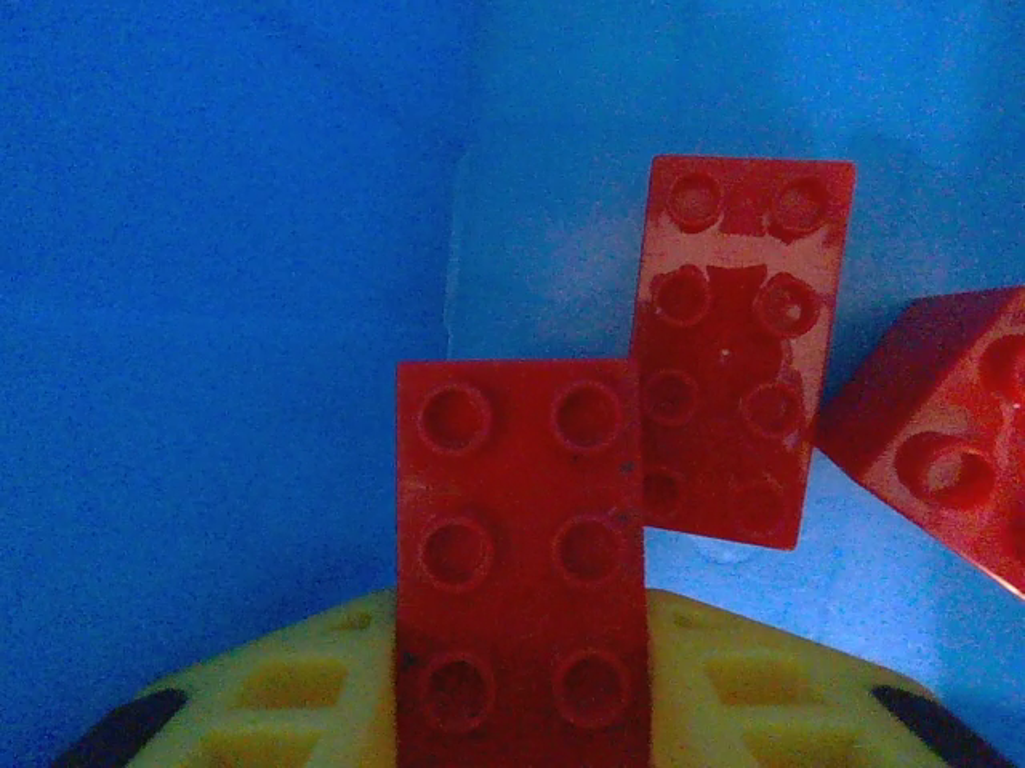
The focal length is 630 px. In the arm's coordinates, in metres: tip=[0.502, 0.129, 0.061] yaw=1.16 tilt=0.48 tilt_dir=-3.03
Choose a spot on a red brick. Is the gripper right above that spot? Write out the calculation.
Red brick: at (522, 552)
Spot straight below the gripper: (524, 623)
Gap right in the picture: about 0.003 m
Gap up in the picture: about 0.016 m
Picture right, in the arm's axes = (cos(yaw), sin(yaw)) = (cos(1.16), sin(1.16)) = (0.399, 0.917)
Picture up, in the arm's axes = (-sin(yaw), cos(yaw)) = (-0.917, 0.399)
Move = gap right * picture right + gap up * picture up = 0.003 * (0.399, 0.917) + 0.016 * (-0.917, 0.399) = (-0.013, 0.009) m
Target = tip + move = (0.502, 0.129) + (-0.013, 0.009) = (0.489, 0.138) m
Length of the move = sqrt((-0.013)^2 + 0.009^2) = 0.016 m
Lined up (within 0.02 m)? 0.016 < 0.02, so yes
